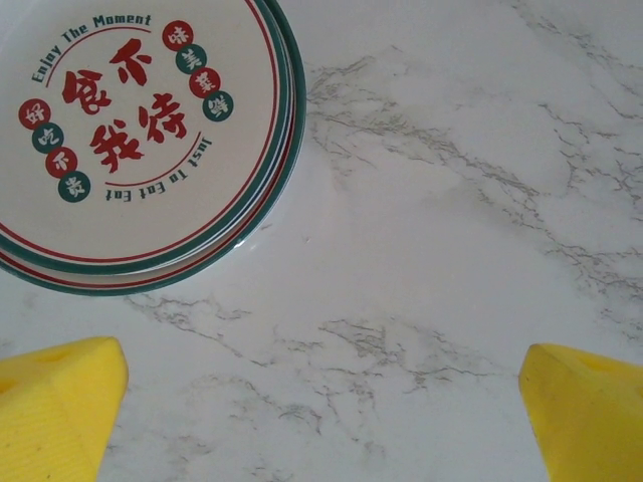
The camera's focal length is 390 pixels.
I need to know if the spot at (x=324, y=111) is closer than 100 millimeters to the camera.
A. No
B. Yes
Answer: A
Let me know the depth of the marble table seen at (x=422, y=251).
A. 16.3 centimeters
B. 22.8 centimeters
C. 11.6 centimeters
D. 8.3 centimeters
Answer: B
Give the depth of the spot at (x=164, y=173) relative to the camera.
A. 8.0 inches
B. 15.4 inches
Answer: A
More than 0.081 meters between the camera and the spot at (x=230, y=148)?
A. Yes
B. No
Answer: A
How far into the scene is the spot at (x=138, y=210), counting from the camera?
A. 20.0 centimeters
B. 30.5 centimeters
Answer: A
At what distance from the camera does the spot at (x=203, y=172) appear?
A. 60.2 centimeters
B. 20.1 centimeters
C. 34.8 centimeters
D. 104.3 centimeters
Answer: B
